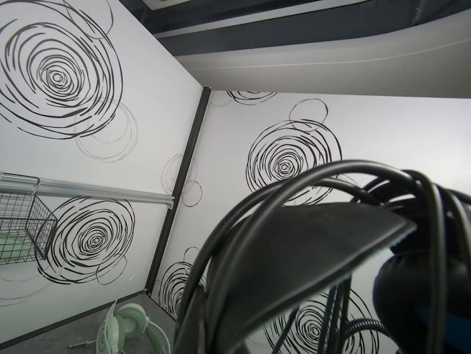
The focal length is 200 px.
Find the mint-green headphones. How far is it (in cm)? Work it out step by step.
Pixel: (123, 326)
Edges: (99, 328), (160, 328)
Size in pixels = 160 - 99 = 61 px
Real size ~ 19.5 cm
Distance from the camera = focal length * real size / size in pixels = 200 * 19.5 / 61 = 63.9 cm
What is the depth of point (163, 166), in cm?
86.4
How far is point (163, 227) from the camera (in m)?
0.949
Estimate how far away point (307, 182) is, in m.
0.079
